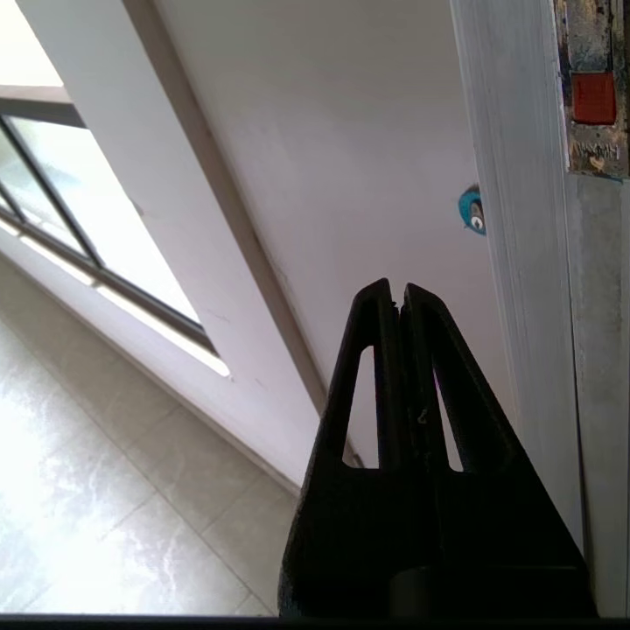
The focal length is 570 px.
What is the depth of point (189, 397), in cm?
210.6
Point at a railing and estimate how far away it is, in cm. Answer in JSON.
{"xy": [51, 175], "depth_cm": 189.6}
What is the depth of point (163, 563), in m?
1.796
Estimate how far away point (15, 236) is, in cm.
282.7
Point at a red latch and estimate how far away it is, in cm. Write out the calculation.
Position in the image: (592, 97)
Edge pixels: (593, 73), (594, 125)
Apparent size = sqrt((594 - 593)^2 + (125 - 73)^2) = 52 px
Physical size: about 1.6 cm
Depth = focal length * physical size / apparent size = 570 * 1.6 / 52 = 17.5 cm
